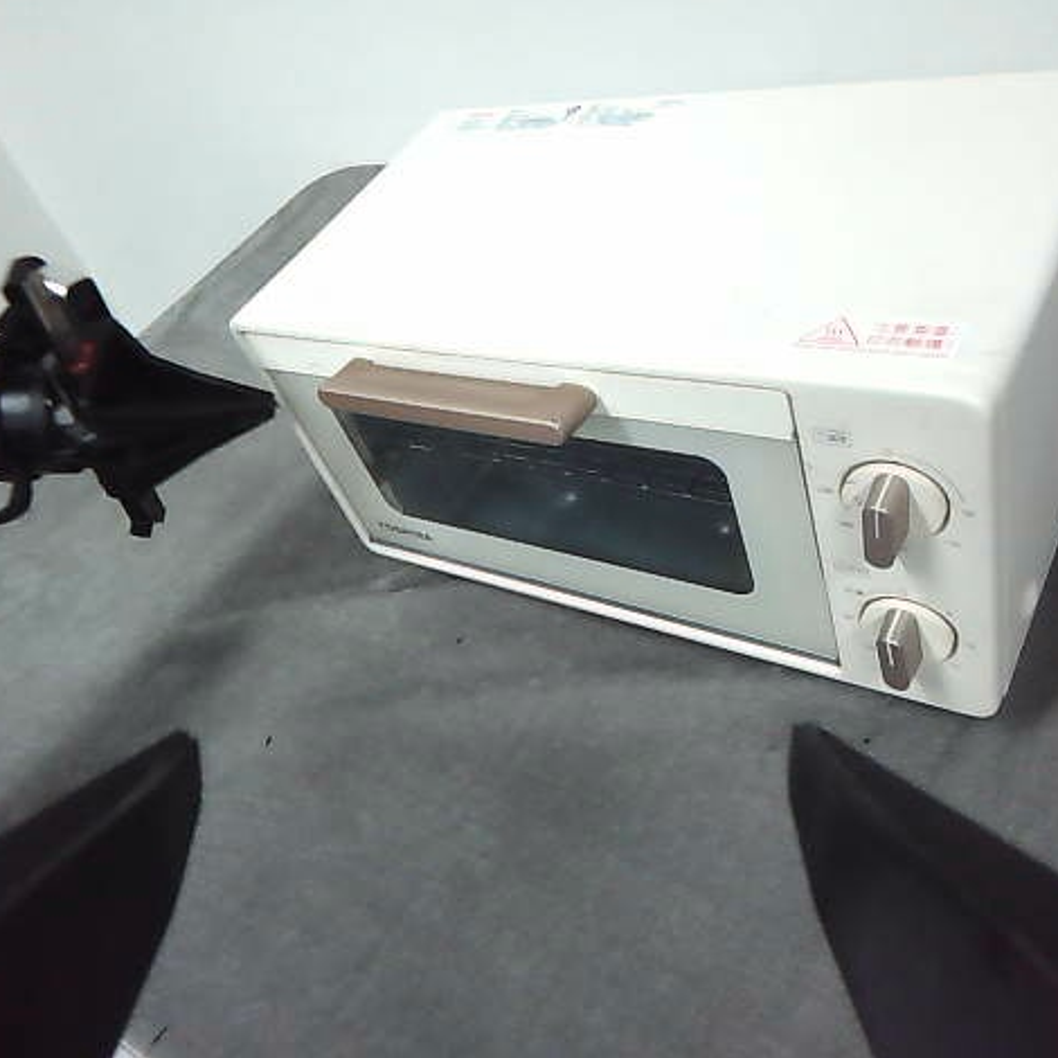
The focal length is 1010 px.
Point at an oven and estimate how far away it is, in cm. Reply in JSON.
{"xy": [701, 230], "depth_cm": 42.8}
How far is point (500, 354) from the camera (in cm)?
42.2
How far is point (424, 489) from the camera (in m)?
0.56
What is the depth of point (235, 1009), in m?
0.47
